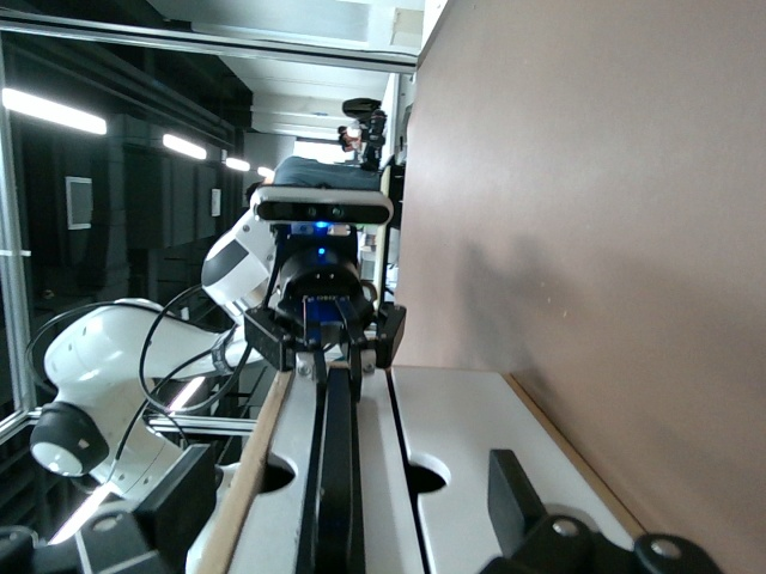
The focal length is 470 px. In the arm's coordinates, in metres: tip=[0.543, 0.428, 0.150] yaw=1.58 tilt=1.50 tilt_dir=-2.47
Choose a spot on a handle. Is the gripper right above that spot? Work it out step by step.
Handle: at (341, 466)
Going straight down, the gripper lands at: (740, 468)
Offset right in the picture ≈ -0.034 m
Offset up in the picture ≈ 0.011 m
Picture right, in the arm's axes = (cos(yaw), sin(yaw)) = (cos(1.58), sin(1.58)) = (-0.009, 1.000)
Picture up, in the arm's axes = (-sin(yaw), cos(yaw)) = (-1.000, -0.009)
Move = offset right × picture right + offset up × picture up = -0.034 × (-0.009, 1.000) + 0.011 × (-1.000, -0.009) = (-0.011, -0.034) m
Target = tip + move = (0.543, 0.428) + (-0.011, -0.034) = (0.532, 0.394) m
Length of the move = √((-0.011)² + (-0.034)²) = 0.036 m
Lined up (within 0.02 m)? 0.036 ≥ 0.02, so no
